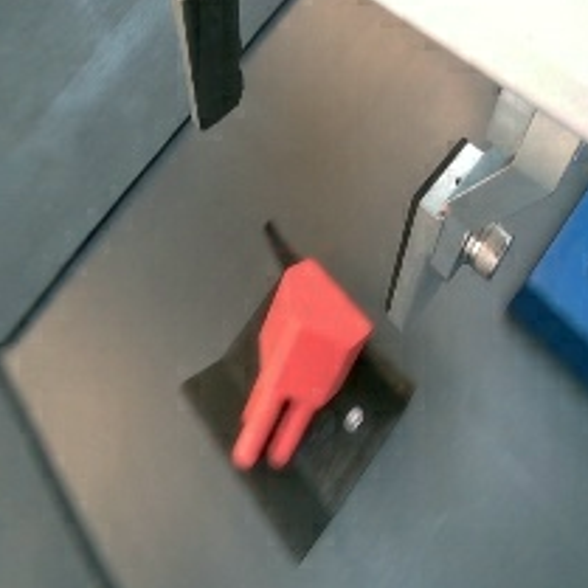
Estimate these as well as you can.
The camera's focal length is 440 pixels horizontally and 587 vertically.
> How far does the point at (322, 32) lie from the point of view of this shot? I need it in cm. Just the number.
40.2
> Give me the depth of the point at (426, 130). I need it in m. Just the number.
0.362
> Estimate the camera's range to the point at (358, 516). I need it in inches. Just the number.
12.1
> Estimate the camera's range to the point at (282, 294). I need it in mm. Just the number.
260
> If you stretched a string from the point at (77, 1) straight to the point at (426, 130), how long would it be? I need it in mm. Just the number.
300
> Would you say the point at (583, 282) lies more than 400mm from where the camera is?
No
